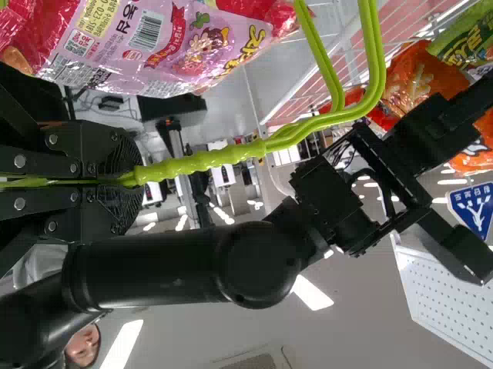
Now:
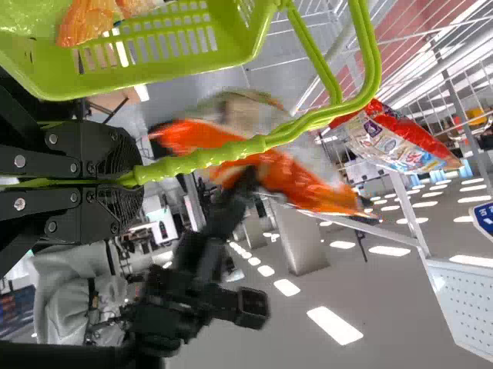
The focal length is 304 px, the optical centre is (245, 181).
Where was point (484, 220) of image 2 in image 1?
[458, 204]
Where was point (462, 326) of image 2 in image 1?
[420, 305]
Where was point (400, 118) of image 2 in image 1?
[389, 113]
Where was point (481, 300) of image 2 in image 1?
[439, 285]
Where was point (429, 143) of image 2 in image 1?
hidden
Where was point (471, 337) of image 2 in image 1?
[426, 315]
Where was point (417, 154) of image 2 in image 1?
hidden
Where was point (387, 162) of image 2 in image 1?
hidden
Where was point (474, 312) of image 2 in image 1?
[432, 294]
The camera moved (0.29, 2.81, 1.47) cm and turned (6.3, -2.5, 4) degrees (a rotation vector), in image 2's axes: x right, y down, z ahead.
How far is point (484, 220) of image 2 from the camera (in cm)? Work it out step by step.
Same point in image 1: (458, 204)
Lens distortion: small
Without the rotation = (458, 204) rotated by (-6.3, 2.5, -4) degrees = (484, 223)
Disparity in y = 223 - 220 = 3 px, too small to triangulate
Depth by eye ≈ 231.4 cm
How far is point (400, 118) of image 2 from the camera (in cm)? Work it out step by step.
Same point in image 1: (389, 113)
Lens distortion: small
Without the rotation = (389, 113) rotated by (-6.3, 2.5, -4) degrees = (398, 136)
Disparity in y = 136 - 118 = 18 px
Pixels from centre = 136 - 181 = -45 px
Depth = (focal length × move down - pixels from centre × move ahead) / disparity = (304 × 2.81 - (-45) × 1.47) / 18 = (854.24 - (-66.15)) / 18 = 920.39 / 18 = 51.1 cm
